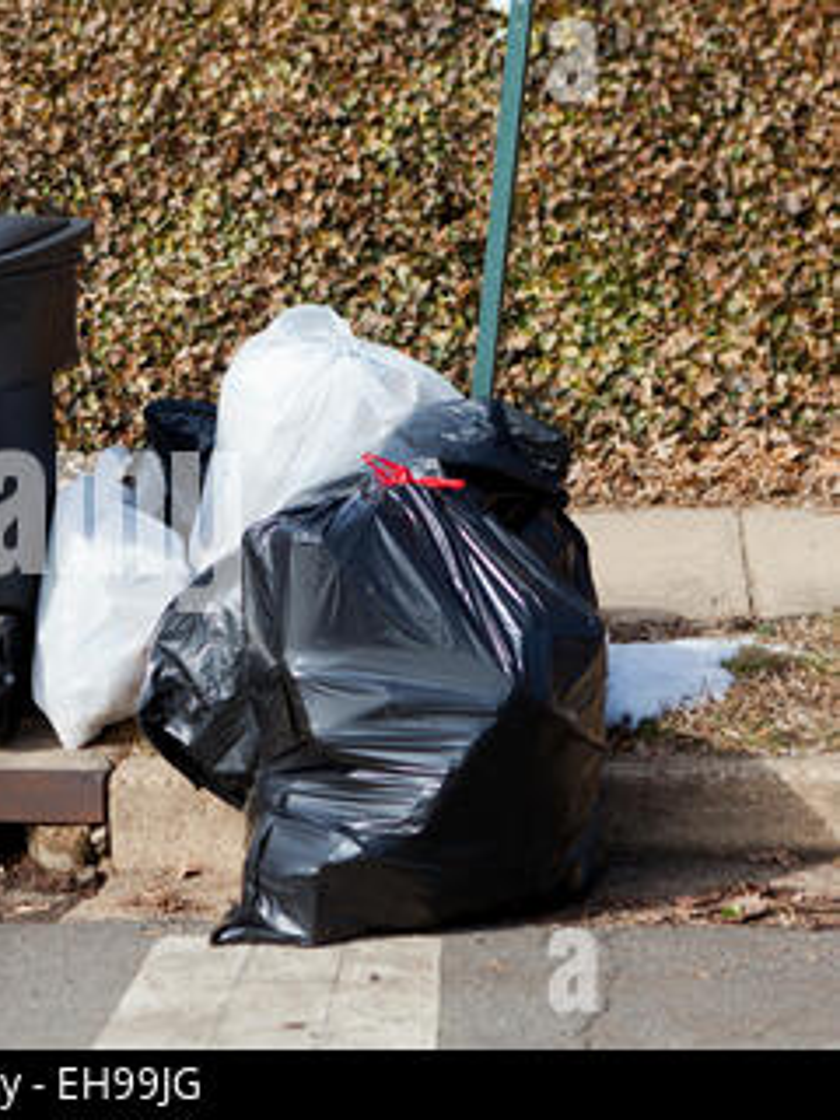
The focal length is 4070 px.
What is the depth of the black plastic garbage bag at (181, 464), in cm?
1038.3
